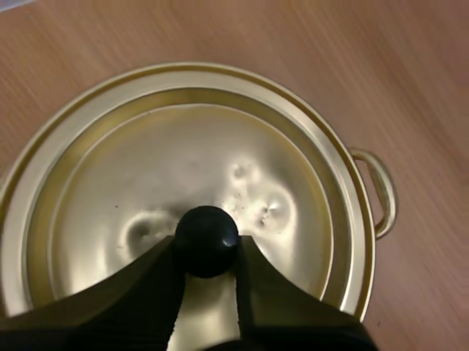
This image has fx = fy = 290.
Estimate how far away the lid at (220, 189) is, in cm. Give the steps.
Physical size ≈ 16.0 cm
Endpoints: (4, 187), (363, 191)
Apparent size = √((363 − 4)² + (191 − 187)²) = 359 px
Distance = focal length × physical size ÷ apparent size = 290 × 16.0 ÷ 359 = 12.9 cm
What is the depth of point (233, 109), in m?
0.145
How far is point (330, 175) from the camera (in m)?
0.145
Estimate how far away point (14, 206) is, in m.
0.114
